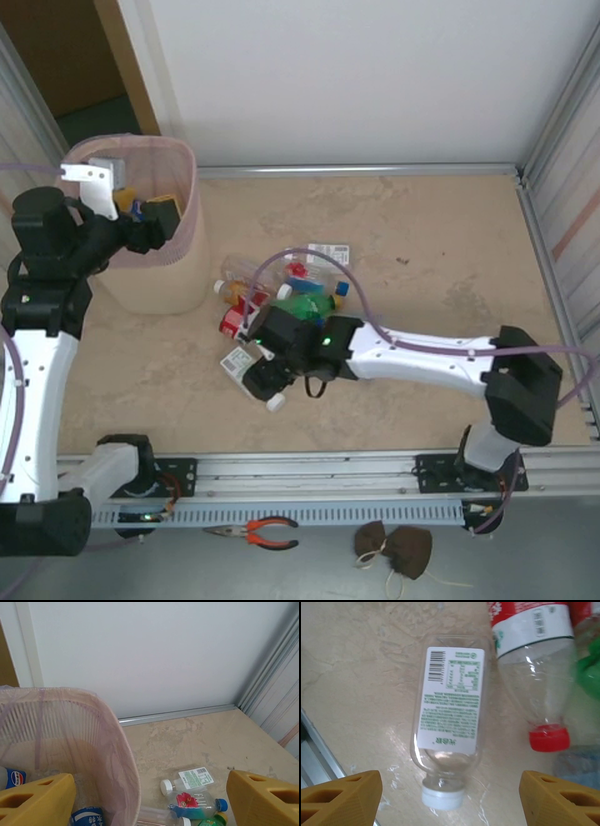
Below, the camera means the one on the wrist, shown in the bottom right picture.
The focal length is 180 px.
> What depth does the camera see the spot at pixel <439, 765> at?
0.16 m
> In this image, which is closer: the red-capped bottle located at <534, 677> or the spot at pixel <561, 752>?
the red-capped bottle located at <534, 677>
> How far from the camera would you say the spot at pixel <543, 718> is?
0.16 m
